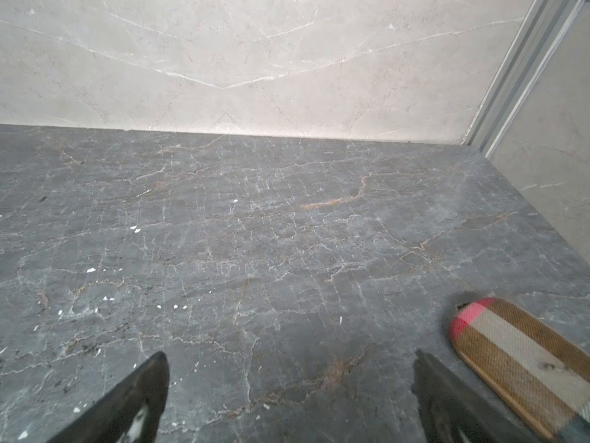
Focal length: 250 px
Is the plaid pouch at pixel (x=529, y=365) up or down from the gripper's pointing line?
Down.

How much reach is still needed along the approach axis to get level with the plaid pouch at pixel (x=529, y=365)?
Around 4.0 cm.

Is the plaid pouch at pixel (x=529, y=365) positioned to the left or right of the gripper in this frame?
Right.

